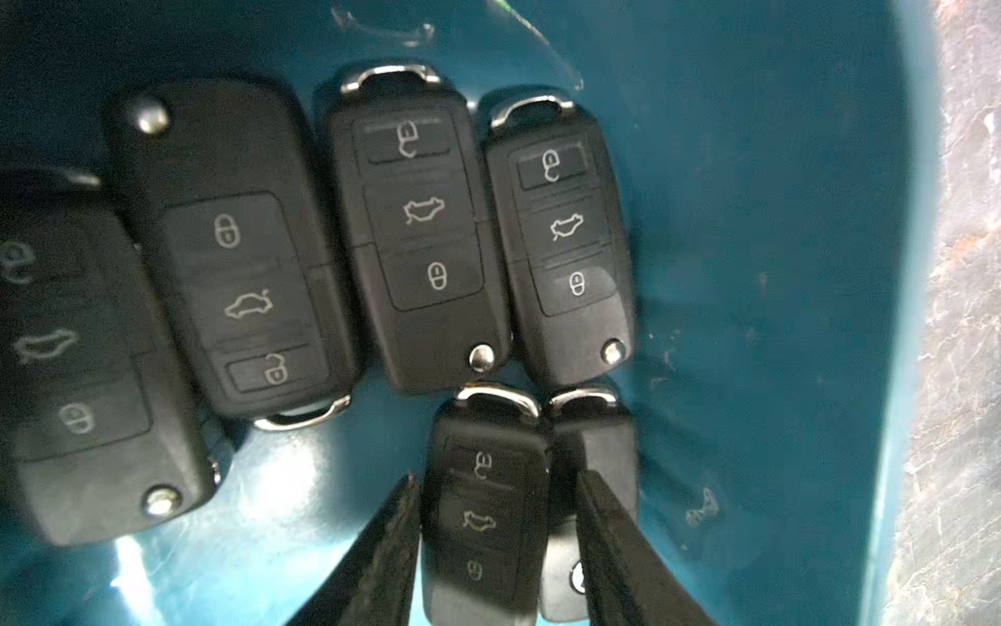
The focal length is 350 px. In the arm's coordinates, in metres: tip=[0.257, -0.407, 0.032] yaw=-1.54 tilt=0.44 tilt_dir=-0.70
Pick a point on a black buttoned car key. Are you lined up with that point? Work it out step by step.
Black buttoned car key: at (227, 218)
Spot straight below the gripper: (499, 498)
Gap right in the image ≈ -0.055 m
Gap up in the image ≈ 0.069 m
Image right, in the arm's axes = (cos(yaw), sin(yaw)) = (cos(-1.54), sin(-1.54)) = (0.031, -1.000)
Image up, in the arm's axes = (-sin(yaw), cos(yaw)) = (1.000, 0.031)
Move = gap right · image right + gap up · image up = -0.055 · (0.031, -1.000) + 0.069 · (1.000, 0.031) = (0.067, 0.057) m
Target = tip + move = (0.257, -0.407) + (0.067, 0.057) = (0.324, -0.350) m
Distance to move = √(0.067² + 0.057²) = 0.088 m
Lined up (within 0.02 m)? 0.088 ≥ 0.02, so no
